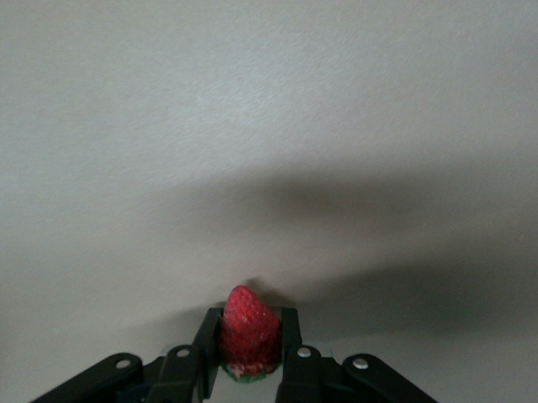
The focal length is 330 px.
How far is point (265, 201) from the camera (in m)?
0.151
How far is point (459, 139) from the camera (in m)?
0.140
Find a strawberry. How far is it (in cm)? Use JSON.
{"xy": [250, 331], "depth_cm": 13.7}
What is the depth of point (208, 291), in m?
0.161
